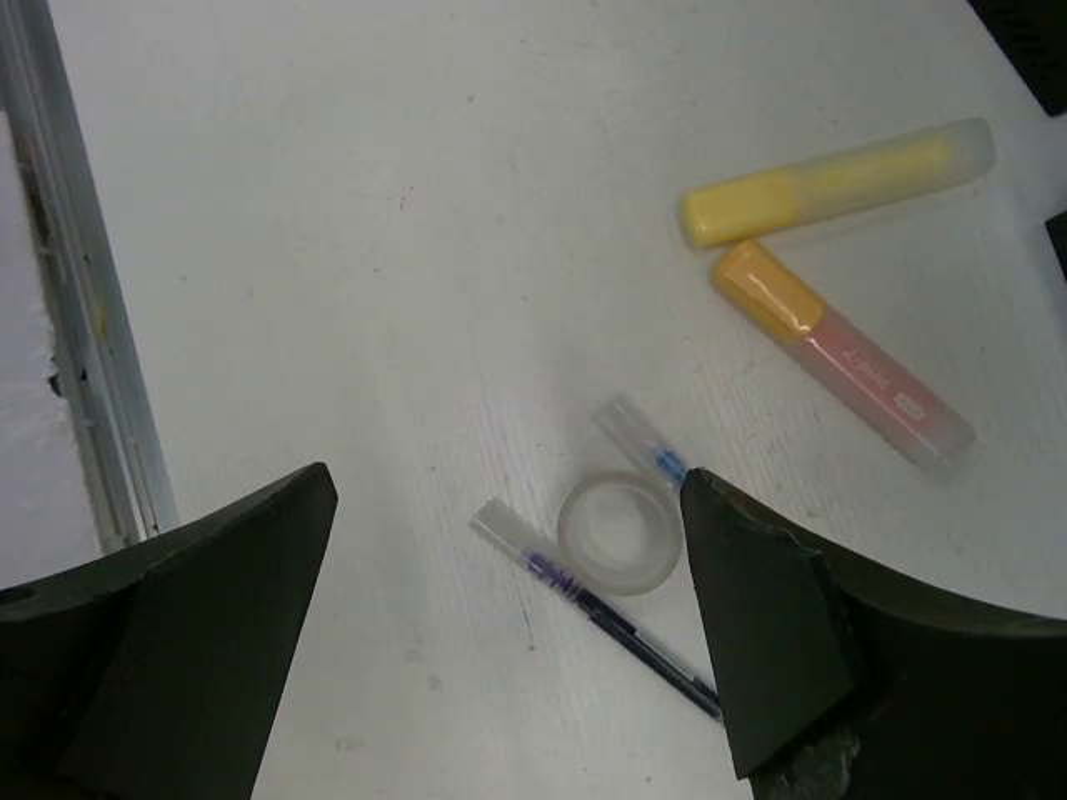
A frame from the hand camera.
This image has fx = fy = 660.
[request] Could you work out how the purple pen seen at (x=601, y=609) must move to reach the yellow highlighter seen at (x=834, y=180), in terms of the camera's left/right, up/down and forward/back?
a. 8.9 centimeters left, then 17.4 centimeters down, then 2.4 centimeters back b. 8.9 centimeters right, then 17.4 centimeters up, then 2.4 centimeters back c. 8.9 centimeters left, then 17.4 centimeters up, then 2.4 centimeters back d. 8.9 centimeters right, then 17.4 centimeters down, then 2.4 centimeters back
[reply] b
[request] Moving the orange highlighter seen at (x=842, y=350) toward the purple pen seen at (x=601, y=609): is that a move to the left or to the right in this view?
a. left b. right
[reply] a
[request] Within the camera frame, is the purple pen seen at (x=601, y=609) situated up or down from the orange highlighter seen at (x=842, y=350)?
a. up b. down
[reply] b
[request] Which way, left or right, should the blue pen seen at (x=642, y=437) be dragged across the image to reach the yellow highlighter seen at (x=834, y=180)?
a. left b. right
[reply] b
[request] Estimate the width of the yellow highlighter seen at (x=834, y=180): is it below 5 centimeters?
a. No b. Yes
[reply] b
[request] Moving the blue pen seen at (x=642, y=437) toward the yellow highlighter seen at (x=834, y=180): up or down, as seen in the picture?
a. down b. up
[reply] b
